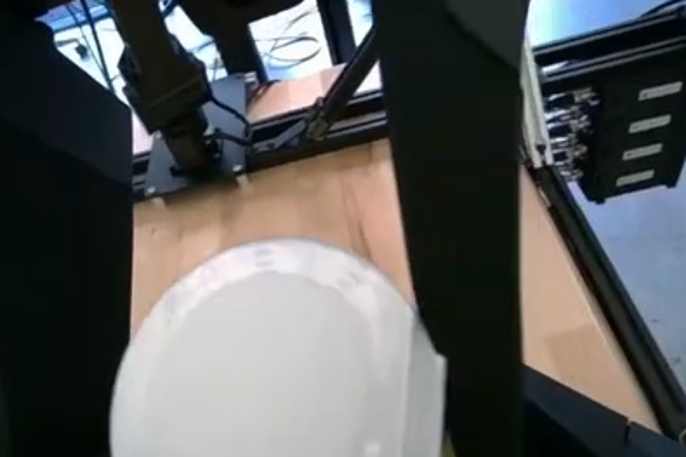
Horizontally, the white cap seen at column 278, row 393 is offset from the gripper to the left.
